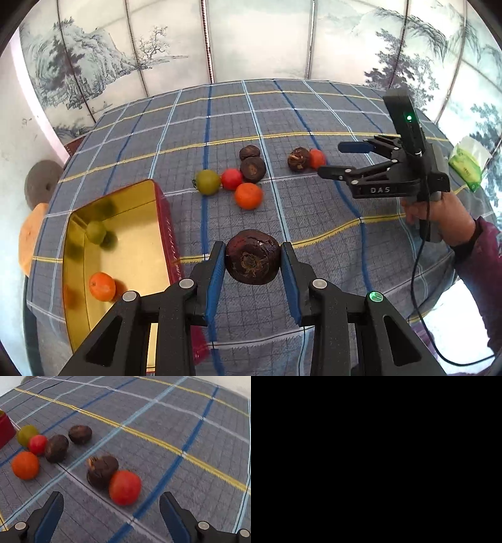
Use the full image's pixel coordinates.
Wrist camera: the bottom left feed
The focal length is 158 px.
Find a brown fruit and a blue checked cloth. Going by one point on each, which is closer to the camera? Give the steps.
Brown fruit: pixel (102, 470), depth ≈ 15.3 cm
Blue checked cloth: pixel (189, 437), depth ≈ 21.5 cm
Depths: 15.3 < 21.5
Answer: brown fruit
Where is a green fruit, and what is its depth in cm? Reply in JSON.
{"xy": [27, 435], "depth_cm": 21.8}
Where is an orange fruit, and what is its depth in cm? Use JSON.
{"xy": [25, 465], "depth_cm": 17.6}
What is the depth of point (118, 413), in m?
0.277
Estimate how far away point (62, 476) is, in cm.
19.0
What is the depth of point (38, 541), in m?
0.064
